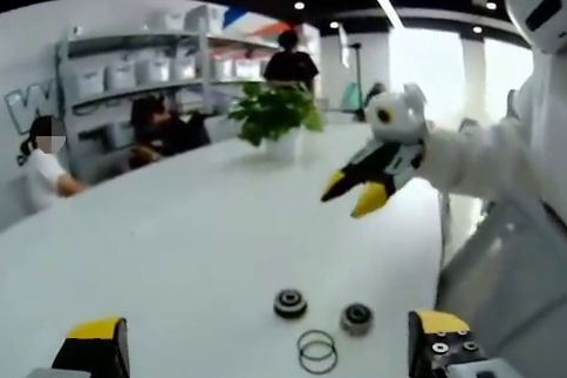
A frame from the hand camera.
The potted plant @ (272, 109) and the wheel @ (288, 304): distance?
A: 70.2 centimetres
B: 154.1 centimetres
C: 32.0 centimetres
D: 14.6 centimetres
A
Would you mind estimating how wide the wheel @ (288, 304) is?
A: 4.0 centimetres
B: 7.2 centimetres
A
